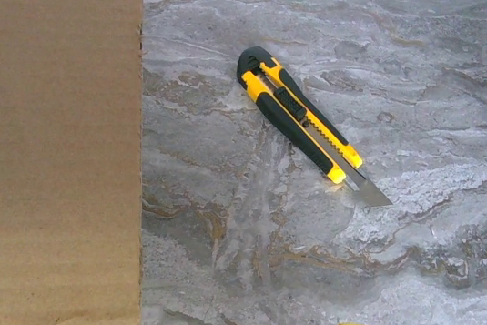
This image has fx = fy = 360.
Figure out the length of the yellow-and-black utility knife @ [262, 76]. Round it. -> ~0.17 m.
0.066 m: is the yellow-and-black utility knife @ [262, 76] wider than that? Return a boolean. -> False
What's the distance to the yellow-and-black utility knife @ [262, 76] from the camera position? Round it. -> ~0.31 m.
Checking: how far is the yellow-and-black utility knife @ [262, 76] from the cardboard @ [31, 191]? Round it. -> ~0.25 m.
